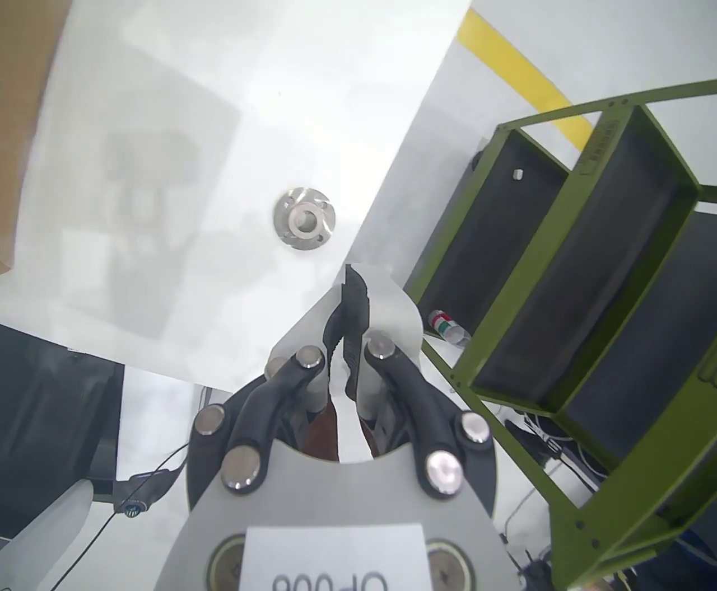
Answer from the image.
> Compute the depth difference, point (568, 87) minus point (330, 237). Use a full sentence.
Behind point (330, 237), at a greater camera distance, sits point (568, 87), by 0.607m.
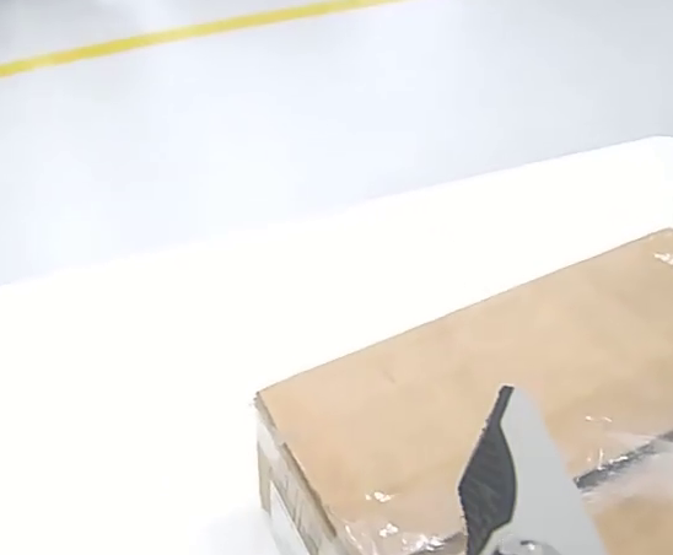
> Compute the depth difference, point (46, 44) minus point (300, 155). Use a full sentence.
Behind point (300, 155), at a greater camera distance, sits point (46, 44), by 0.368m.
